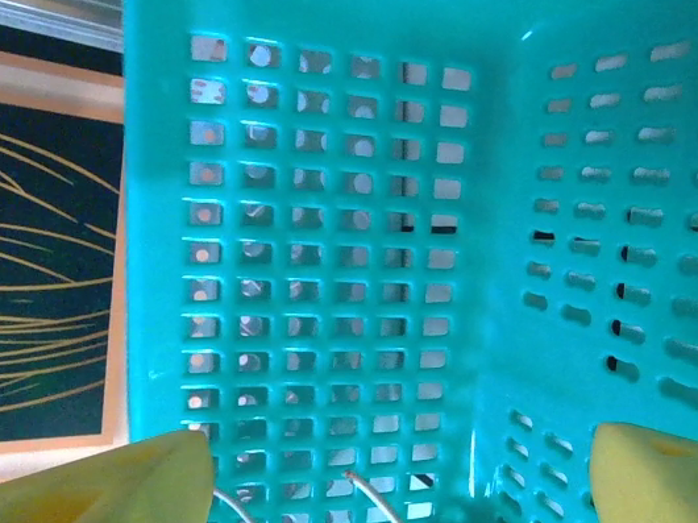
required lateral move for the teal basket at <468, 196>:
Right
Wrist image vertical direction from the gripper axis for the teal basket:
Up
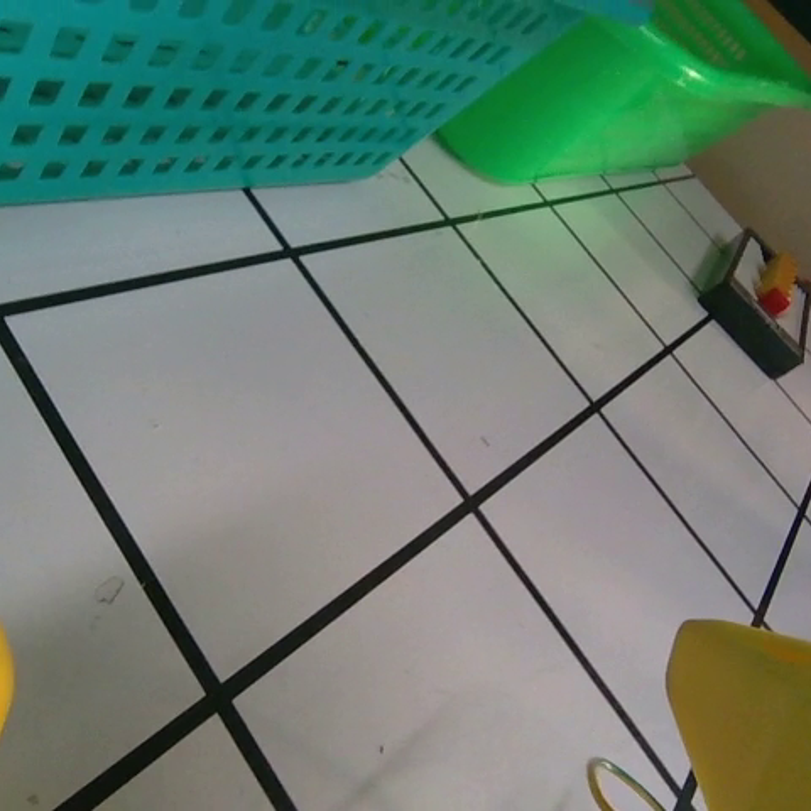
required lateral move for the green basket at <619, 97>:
Right
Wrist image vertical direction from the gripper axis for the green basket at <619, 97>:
Up
